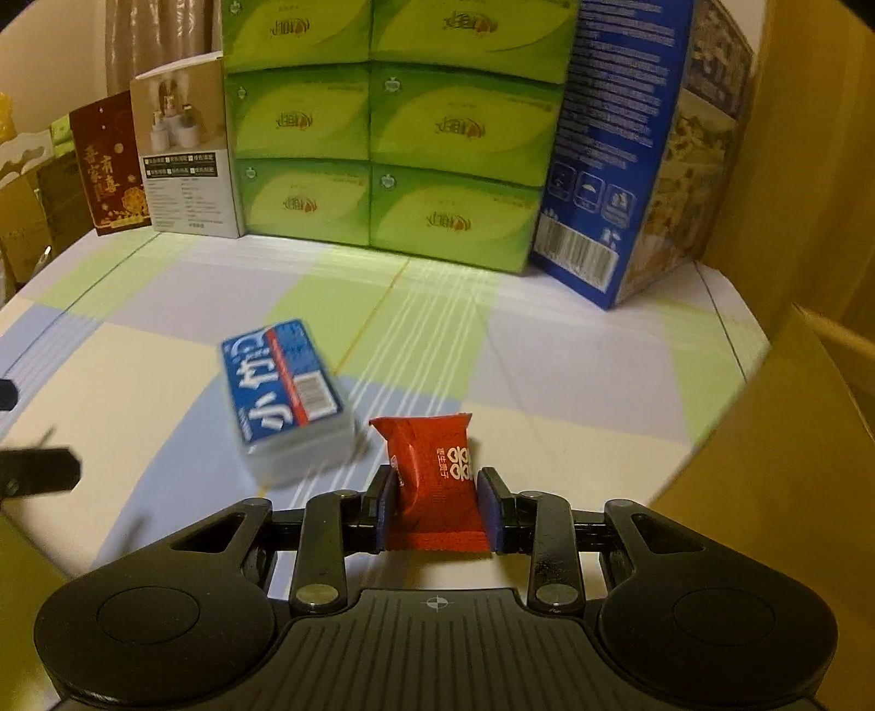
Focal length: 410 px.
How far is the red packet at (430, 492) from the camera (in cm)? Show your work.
Real size ~ 4.6 cm
Edges: (421, 417), (438, 550)
Size in pixels = sqrt((438 - 421)**2 + (550 - 417)**2) = 134 px
Depth = focal length * real size / size in pixels = 410 * 4.6 / 134 = 14.1 cm
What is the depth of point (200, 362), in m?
0.225
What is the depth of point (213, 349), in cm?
23.5
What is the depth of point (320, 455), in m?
0.179
